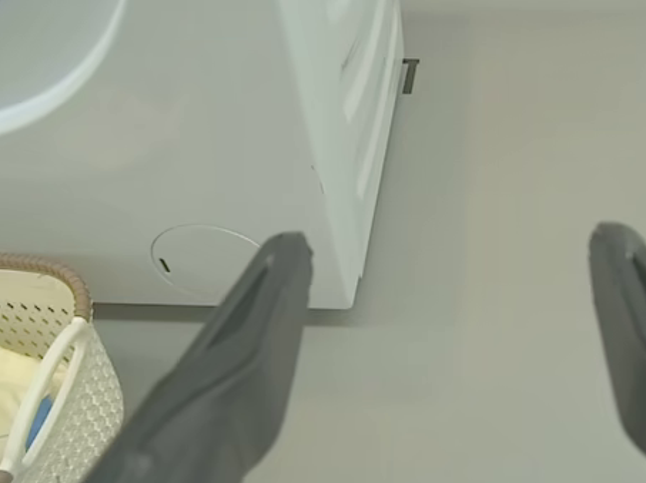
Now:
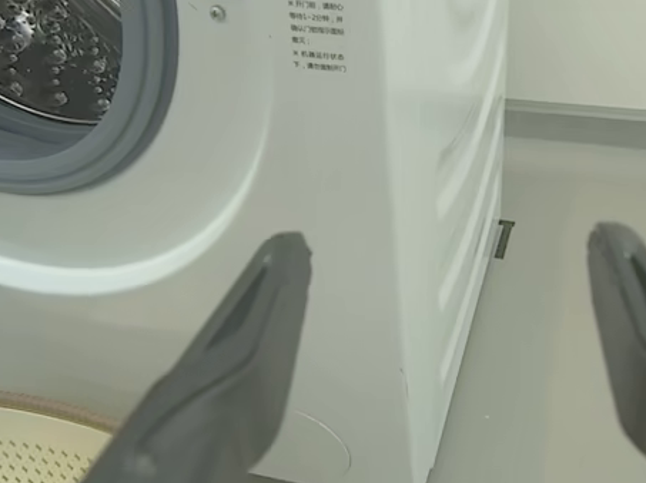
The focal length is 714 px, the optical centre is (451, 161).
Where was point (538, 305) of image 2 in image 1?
[449, 128]
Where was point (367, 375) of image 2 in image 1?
[282, 177]
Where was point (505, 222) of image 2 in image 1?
[409, 60]
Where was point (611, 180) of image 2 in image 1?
[510, 10]
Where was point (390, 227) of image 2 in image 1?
[278, 13]
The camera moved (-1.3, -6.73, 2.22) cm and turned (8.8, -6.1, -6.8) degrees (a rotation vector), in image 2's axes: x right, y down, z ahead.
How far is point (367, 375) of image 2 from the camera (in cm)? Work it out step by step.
Same point in image 1: (282, 177)
Lens distortion: small
With the camera's turn undone = (282, 177) rotated by (-8.8, 6.1, 6.8) degrees = (352, 271)
Parallax in y = 271 - 375 = -104 px
Pixels from centre = 271 - 161 = 110 px
Depth = (focal length * move down - pixels from centre * move ahead) / parallax = (714 * (-6.73) - 110 * 2.22) / (-104) = (-4805.22 - 244.2) / (-104) = -5049.42 / (-104) = 48.6 cm
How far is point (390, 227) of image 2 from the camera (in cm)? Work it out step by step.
Same point in image 1: (278, 13)
Lens distortion: small
With the camera's turn undone = (278, 13) rotated by (-8.8, 6.1, 6.8) degrees = (371, 112)
Parallax in y = 112 - 227 = -115 px
Pixels from centre = 112 - 161 = -49 px
Depth = (focal length * move down - pixels from centre * move ahead) / parallax = (714 * (-6.73) - (-49) * 2.22) / (-115) = (-4805.22 - (-108.78)) / (-115) = -4696.44 / (-115) = 40.8 cm
